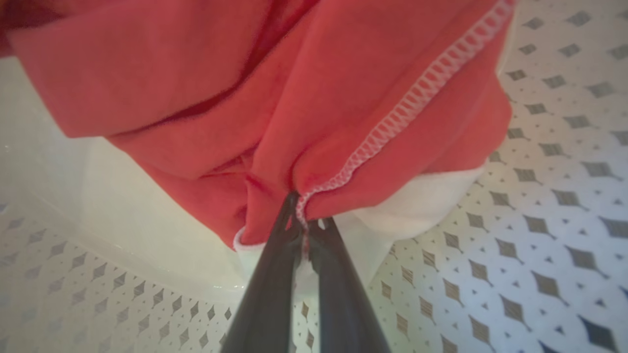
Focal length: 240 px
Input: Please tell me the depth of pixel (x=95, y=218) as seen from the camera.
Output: Approx. 145 millimeters.
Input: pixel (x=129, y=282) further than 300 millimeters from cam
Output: No.
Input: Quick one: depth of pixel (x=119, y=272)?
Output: Approx. 155 millimeters.
